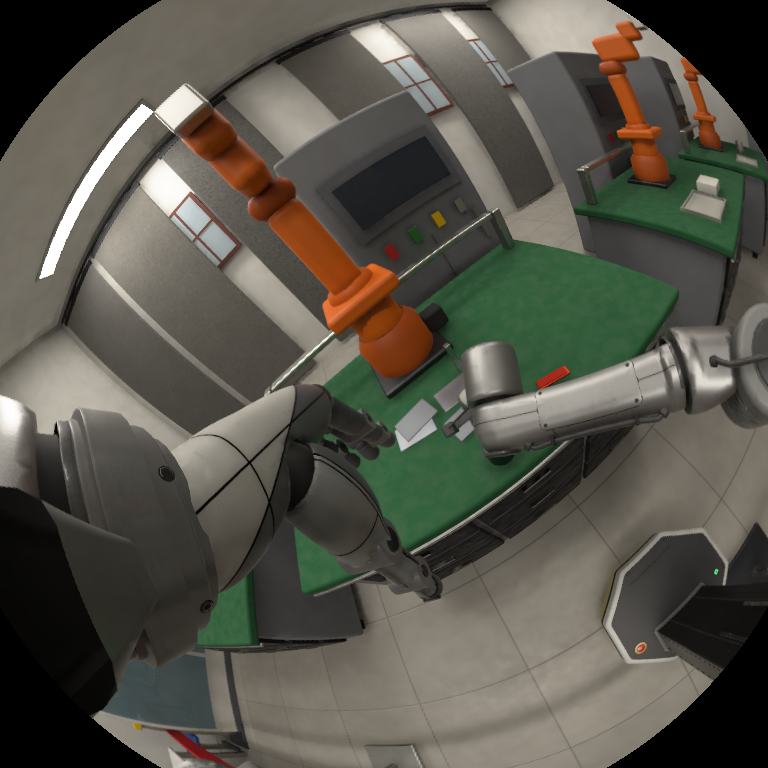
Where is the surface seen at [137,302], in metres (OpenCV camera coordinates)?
(-3.287, -1.087, 2.372)

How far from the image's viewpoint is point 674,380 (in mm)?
131

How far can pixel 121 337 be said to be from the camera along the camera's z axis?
97.50 inches

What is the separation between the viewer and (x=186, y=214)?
2.13 metres

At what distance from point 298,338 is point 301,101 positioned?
3.28 metres

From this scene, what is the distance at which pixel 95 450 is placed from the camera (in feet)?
0.09

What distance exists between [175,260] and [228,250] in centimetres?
73.4

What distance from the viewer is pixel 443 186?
1130 millimetres

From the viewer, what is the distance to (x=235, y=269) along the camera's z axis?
2.79 metres

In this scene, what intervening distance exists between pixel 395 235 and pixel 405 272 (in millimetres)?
360

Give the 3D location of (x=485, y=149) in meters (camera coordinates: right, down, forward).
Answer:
(1.489, -3.441, 2.654)

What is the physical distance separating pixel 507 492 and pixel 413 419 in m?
0.36

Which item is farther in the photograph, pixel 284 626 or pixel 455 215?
pixel 455 215

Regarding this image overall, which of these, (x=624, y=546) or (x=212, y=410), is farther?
(x=212, y=410)

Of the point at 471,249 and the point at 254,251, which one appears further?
the point at 254,251

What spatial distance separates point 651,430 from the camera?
2.900 ft

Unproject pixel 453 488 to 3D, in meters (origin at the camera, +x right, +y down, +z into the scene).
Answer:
(0.171, 0.257, 0.610)

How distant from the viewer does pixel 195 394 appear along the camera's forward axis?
3.32m

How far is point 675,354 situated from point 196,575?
1.021 feet

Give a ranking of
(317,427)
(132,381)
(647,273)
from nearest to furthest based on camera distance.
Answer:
1. (317,427)
2. (647,273)
3. (132,381)

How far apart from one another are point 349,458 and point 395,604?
5.032ft

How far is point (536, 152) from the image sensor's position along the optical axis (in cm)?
265.1

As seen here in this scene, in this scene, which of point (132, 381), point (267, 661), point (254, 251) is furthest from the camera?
point (132, 381)
